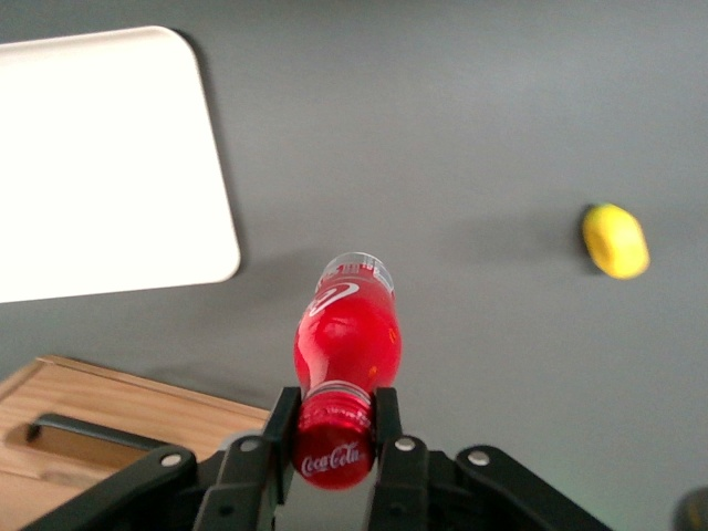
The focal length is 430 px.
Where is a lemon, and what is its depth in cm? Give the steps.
Location: (616, 240)
Edges: (603, 203), (626, 278)
Apparent span = √((626 − 603)² + (278 − 203)²) = 78 px
True span ≈ 8.6 cm
Distance = focal length × true span / apparent span = 430 × 8.6 / 78 = 47.4 cm
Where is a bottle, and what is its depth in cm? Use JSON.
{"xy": [344, 331], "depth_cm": 17.8}
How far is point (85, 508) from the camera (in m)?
0.09
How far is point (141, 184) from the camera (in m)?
0.46
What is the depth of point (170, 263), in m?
0.49
